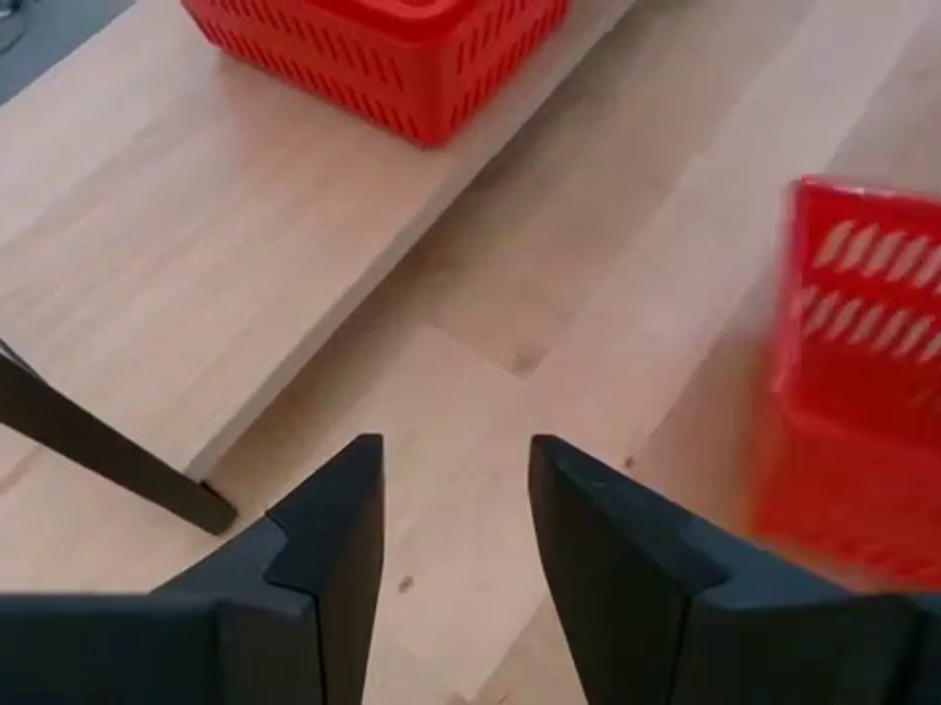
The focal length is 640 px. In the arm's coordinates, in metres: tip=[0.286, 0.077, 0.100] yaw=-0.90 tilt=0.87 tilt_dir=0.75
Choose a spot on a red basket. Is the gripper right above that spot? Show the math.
Red basket: at (892, 400)
Where the gripper would land: (466, 588)
Error right in the image ≈ 0.149 m
Error up in the image ≈ 0.056 m
Image right, in the arm's axes = (cos(yaw), sin(yaw)) = (cos(-0.90), sin(-0.90)) = (0.622, -0.783)
Image up, in the arm's axes = (-sin(yaw), cos(yaw)) = (0.783, 0.622)
Move = error right · image right + error up · image up = 0.149 · (0.622, -0.783) + 0.056 · (0.783, 0.622) = (0.137, -0.082) m
Target = tip + move = (0.286, 0.077) + (0.137, -0.082) = (0.423, -0.005) m
Length of the move = √(0.137² + (-0.082)²) = 0.160 m
Lined up (within 0.02 m)? 0.160 ≥ 0.02, so no
